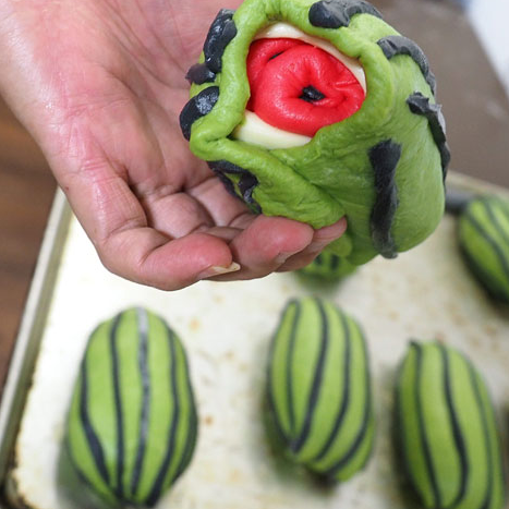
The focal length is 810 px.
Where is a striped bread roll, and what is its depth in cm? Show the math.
Pixel: (132, 411)
Edges: (128, 505), (138, 308)
Size in pixels = √((138 - 128)² + (505 - 308)²) = 197 px
Real size ≈ 10.4 cm
Depth = focal length × real size / size in pixels = 810 × 10.4 / 197 = 42.8 cm
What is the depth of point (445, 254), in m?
0.599
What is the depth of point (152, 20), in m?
0.447
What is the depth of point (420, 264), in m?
0.587
